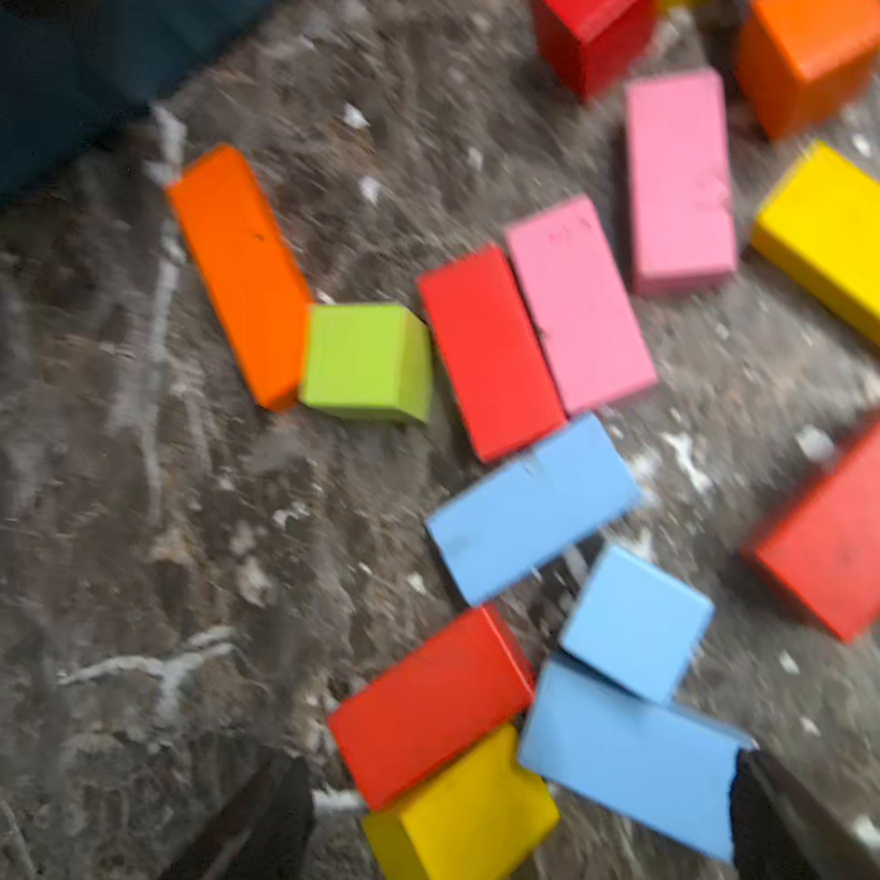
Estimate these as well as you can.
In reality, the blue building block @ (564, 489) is 2.9 cm wide.
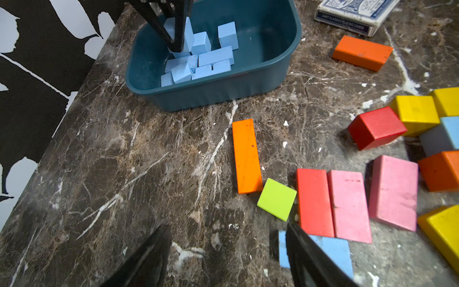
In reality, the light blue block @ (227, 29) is 3.0 cm wide.
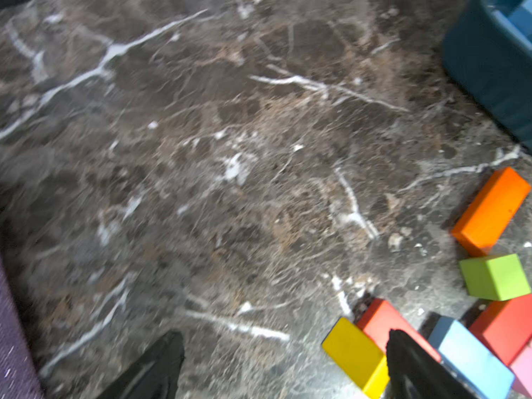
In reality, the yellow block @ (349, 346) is 2.9 cm wide.
